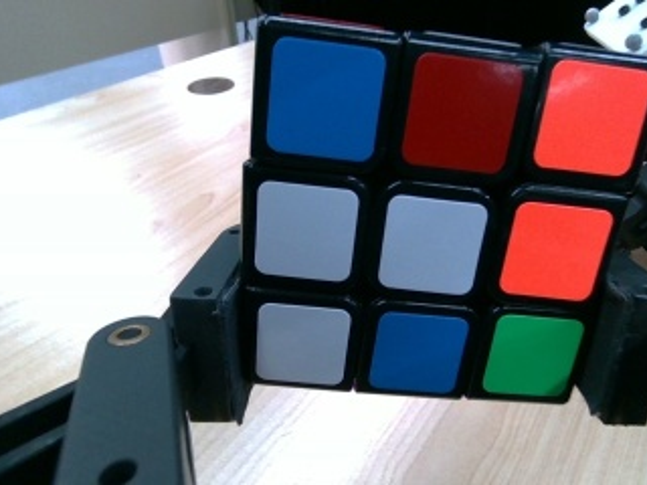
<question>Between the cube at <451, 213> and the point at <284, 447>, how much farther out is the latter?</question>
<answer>10.5 cm.</answer>
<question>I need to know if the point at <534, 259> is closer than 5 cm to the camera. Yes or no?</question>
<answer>No.</answer>
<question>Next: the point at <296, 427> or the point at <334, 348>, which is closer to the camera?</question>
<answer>The point at <334, 348>.</answer>
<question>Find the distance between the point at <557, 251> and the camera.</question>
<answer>7.4 cm.</answer>
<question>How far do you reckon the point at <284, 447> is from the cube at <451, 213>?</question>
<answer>14.2 cm.</answer>
